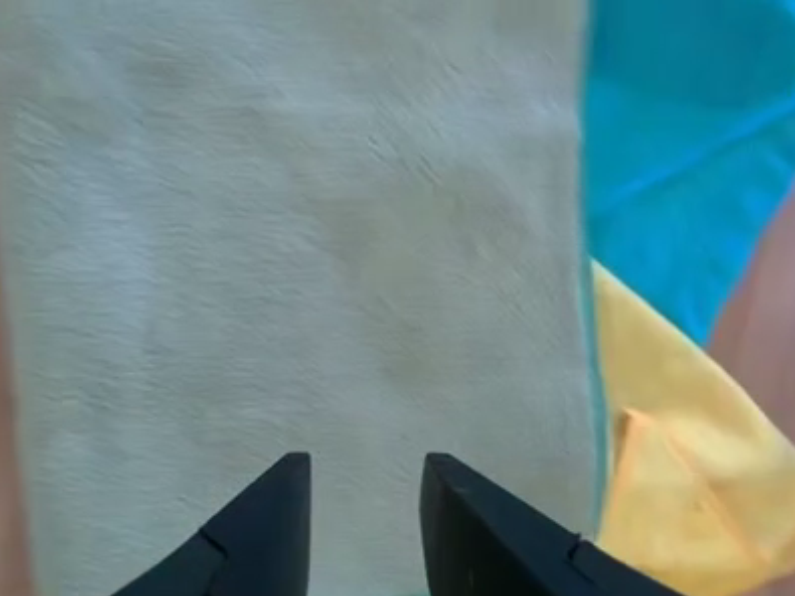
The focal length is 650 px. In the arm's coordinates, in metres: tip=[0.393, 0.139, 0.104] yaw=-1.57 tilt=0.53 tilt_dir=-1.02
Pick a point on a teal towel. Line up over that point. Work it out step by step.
Teal towel: at (717, 71)
Going straight down, the gripper lands at: (189, 403)
Offset right in the image ~ 0.242 m
Offset up in the image ~ 0.138 m
Image right, in the arm's axes = (cos(yaw), sin(yaw)) = (cos(-1.57), sin(-1.57)) = (0.001, -1.000)
Image up, in the arm's axes = (-sin(yaw), cos(yaw)) = (1.000, 0.001)
Move = offset right * image right + offset up * image up = 0.242 * (0.001, -1.000) + 0.138 * (1.000, 0.001) = (0.138, -0.242) m
Target = tip + move = (0.393, 0.139) + (0.138, -0.242) = (0.531, -0.103) m
Length of the move = sqrt(0.138**2 + (-0.242)**2) = 0.279 m
Lined up before moving (within 0.02 m)? 0.279 >= 0.02, so no
